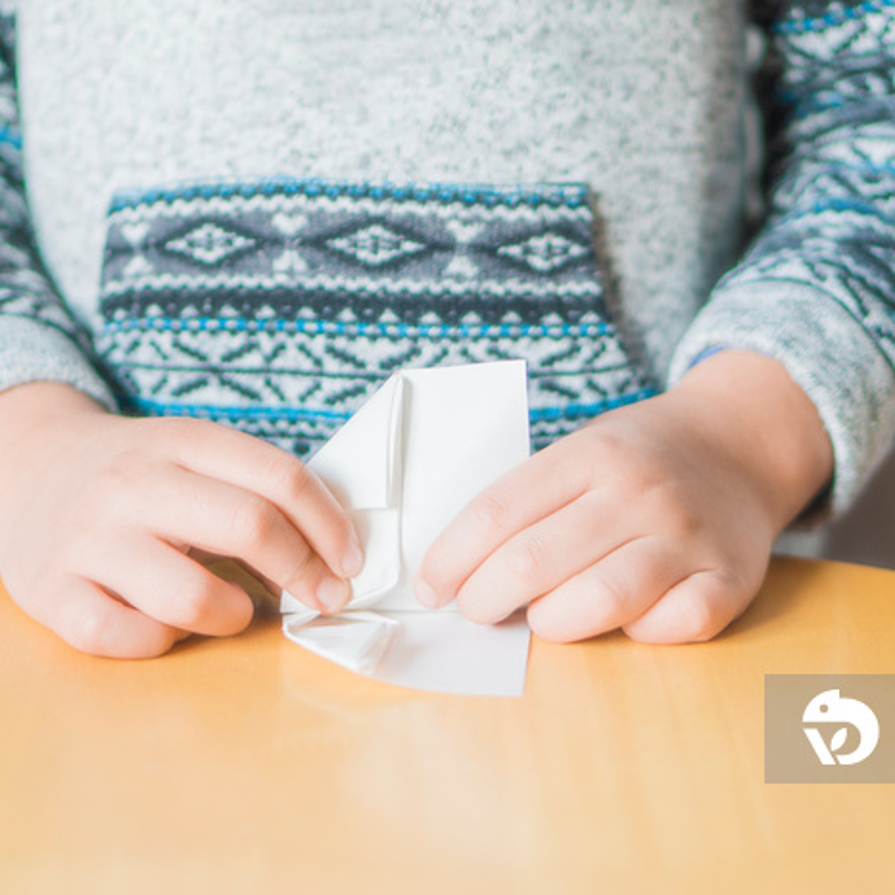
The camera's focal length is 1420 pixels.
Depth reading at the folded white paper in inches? 14.6 inches
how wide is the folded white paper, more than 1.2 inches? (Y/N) Y
